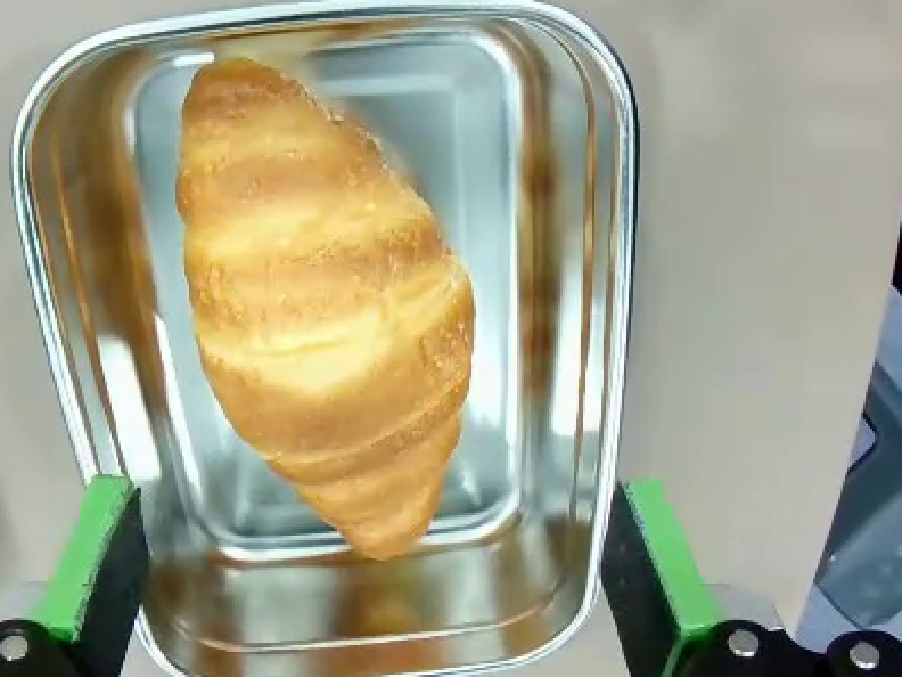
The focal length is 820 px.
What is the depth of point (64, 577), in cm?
10.6
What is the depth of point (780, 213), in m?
0.232
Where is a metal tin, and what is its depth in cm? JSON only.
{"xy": [554, 363], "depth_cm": 22.0}
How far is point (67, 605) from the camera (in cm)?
10.1
